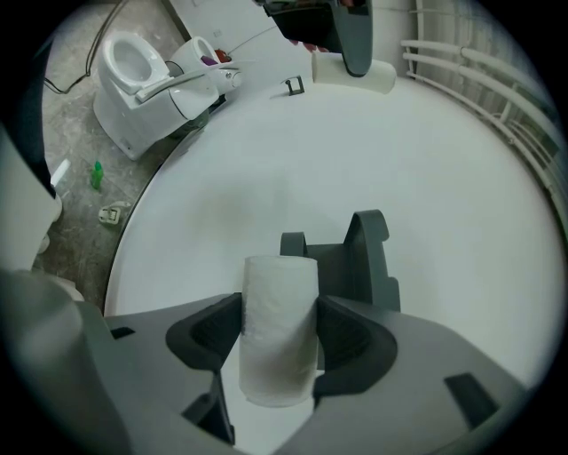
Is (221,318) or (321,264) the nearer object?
(221,318)

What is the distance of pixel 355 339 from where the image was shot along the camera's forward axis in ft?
0.161

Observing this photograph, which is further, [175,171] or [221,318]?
[175,171]

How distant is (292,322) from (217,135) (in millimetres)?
813

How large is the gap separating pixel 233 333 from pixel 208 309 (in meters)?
0.034

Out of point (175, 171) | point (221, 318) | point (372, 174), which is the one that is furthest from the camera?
point (175, 171)

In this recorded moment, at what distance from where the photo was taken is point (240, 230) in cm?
24.8

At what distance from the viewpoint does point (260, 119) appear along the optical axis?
0.511m

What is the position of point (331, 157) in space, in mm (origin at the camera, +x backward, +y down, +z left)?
(-264, -153, -104)

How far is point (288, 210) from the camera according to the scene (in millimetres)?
234

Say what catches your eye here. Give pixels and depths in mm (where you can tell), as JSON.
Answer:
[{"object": "new roll", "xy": [280, 338], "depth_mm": 74}, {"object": "holder", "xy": [350, 261]}]

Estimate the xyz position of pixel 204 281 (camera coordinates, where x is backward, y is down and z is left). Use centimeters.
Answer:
(-22.5, 10.2, 15.1)

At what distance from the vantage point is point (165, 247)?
1.019 ft

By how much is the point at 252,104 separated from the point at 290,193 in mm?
947

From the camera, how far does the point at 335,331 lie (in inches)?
2.54

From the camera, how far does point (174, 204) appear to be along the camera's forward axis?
1.290 ft

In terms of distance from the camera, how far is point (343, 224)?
0.190m

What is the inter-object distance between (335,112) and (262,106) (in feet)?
1.677
